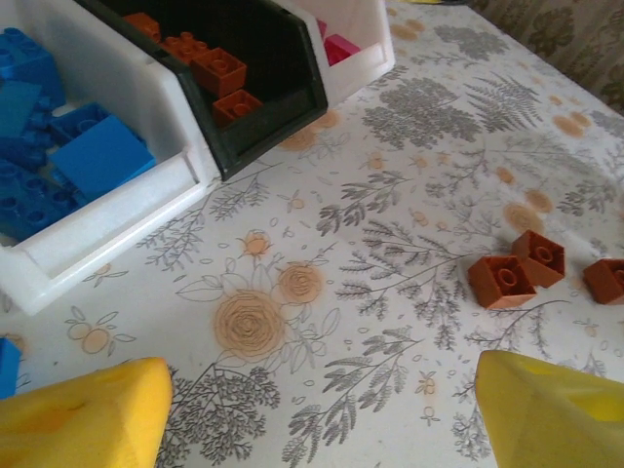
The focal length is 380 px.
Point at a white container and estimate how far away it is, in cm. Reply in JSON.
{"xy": [104, 68], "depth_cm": 22.2}
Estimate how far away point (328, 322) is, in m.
0.23
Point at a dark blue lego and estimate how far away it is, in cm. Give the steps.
Position in the image: (33, 204)
Edge pixels: (12, 236), (41, 177)
Size in the image = √((41 − 12)² + (236 − 177)²) = 66 px
True size ≈ 3.4 cm
Depth = focal length × true size / size in the image = 380 × 3.4 / 66 = 19.6 cm
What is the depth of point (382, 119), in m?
0.37
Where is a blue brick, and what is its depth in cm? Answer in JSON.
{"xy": [24, 104], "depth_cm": 22.0}
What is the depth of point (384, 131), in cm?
35.9
